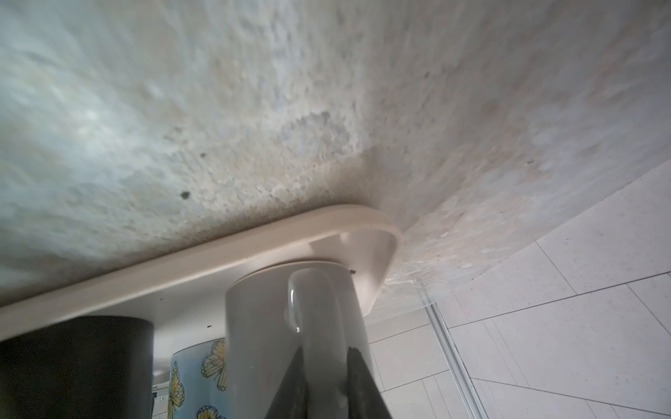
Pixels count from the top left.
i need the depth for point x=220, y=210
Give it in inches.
about 3.1 in
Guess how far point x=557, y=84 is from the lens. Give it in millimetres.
about 73 mm
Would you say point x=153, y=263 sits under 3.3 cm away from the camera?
no
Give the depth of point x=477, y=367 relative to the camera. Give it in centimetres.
about 59.8 cm
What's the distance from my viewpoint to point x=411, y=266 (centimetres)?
about 22.5 cm
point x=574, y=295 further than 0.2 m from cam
yes
